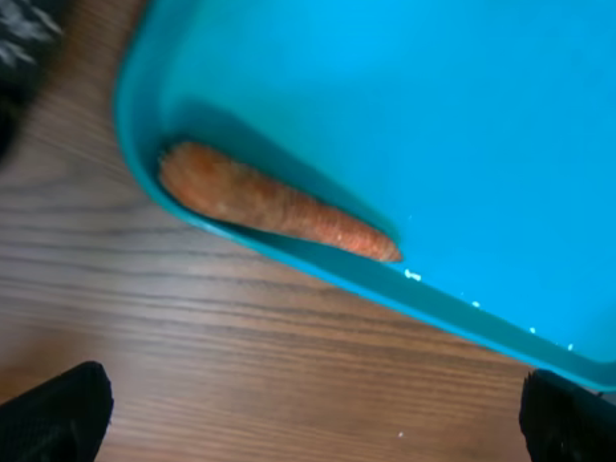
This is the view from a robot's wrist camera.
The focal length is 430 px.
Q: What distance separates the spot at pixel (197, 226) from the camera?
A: Roughly 18.9 cm.
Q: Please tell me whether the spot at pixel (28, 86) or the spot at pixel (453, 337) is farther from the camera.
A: The spot at pixel (453, 337).
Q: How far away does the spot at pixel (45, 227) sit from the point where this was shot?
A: Roughly 19.4 cm.
